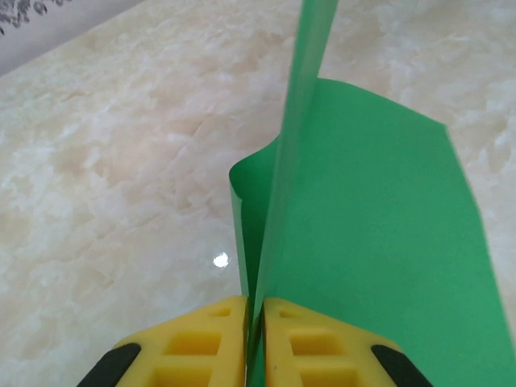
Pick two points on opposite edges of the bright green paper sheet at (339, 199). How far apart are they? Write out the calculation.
True size ≈ 17.4 cm
Edges: (234, 209), (468, 187)
Size in the image = √((468 − 234)² + (209 − 187)²) = 235 px
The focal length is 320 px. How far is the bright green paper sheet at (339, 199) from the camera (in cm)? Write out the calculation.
Distance = focal length × true size / size in the image = 320 × 17.4 / 235 = 23.7 cm
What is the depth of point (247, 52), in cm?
34.2
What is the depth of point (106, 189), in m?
0.292
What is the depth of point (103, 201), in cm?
28.7
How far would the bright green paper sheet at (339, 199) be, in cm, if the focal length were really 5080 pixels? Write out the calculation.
Distance = focal length × true size / size in the image = 5080 × 17.4 / 235 = 376.1 cm
